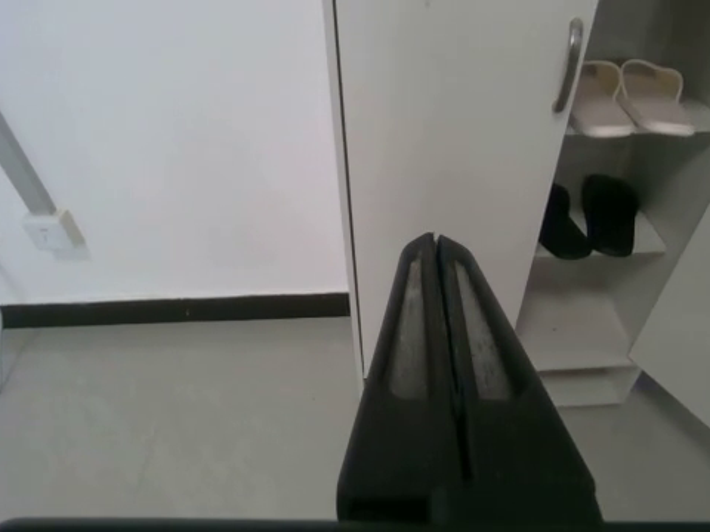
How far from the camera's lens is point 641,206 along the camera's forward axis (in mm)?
753

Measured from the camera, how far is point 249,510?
2.511ft

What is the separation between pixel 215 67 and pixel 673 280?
2.367 feet

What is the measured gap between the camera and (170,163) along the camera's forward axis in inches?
32.35

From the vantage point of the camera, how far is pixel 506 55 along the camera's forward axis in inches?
17.17

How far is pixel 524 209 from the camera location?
55.8 centimetres

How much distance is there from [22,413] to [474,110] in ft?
3.169

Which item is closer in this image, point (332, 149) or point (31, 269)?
point (332, 149)

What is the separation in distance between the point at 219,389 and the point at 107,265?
320mm

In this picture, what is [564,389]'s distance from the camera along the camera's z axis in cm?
88.1

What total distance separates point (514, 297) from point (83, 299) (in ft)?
2.789

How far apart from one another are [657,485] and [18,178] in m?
1.163

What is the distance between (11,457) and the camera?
88.6 centimetres

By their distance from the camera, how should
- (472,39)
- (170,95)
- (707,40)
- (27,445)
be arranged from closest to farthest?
(472,39) < (707,40) < (170,95) < (27,445)

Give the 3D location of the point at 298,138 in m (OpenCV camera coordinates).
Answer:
(-0.089, -0.204, 0.788)

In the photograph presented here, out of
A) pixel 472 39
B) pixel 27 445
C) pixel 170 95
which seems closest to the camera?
pixel 472 39

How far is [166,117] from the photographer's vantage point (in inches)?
30.27

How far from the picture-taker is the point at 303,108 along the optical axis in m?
0.754

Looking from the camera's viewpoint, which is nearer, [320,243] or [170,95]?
[170,95]

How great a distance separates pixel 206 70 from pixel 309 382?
568 millimetres

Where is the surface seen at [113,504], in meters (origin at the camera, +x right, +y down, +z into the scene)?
(-0.386, 0.383, 0.808)

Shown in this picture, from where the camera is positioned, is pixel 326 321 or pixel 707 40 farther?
pixel 326 321

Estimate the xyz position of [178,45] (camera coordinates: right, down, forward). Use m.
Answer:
(-0.243, -0.307, 0.699)
